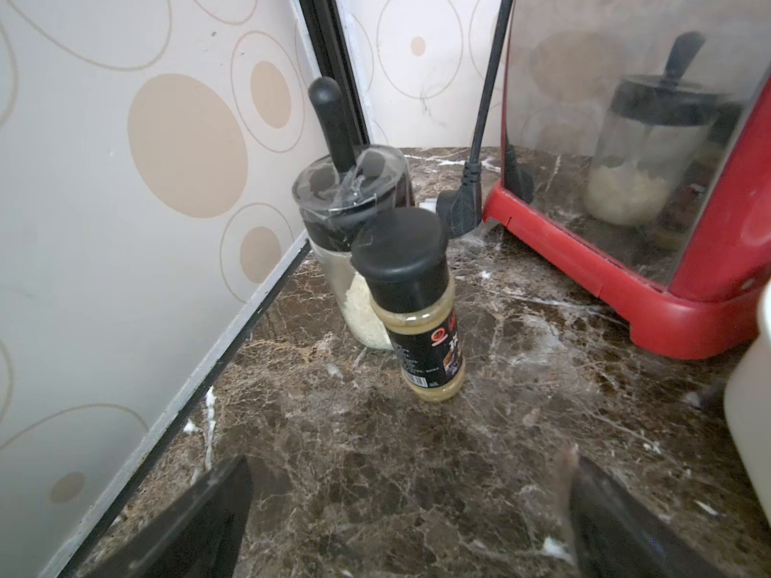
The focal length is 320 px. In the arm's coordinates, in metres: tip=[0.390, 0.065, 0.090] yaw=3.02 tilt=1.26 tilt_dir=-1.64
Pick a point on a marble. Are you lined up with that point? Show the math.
Marble: pixel (403, 486)
Where the gripper would land if lowered straight down: (432, 533)
Offset right in the picture ≈ -0.014 m
Offset up in the picture ≈ 0.019 m
Picture right, in the arm's axes = (cos(yaw), sin(yaw)) = (cos(3.02), sin(3.02)) = (-0.993, 0.121)
Picture up, in the arm's axes = (-sin(yaw), cos(yaw)) = (-0.121, -0.993)
Move = offset right × picture right + offset up × picture up = -0.014 × (-0.993, 0.121) + 0.019 × (-0.121, -0.993) = (0.012, -0.021) m
Goal = tip + move = (0.390, 0.065) + (0.012, -0.021) = (0.402, 0.044) m
Distance to move = √(0.012² + (-0.021)²) = 0.024 m
Lined up (within 0.02 m)? 0.024 ≥ 0.02, so no
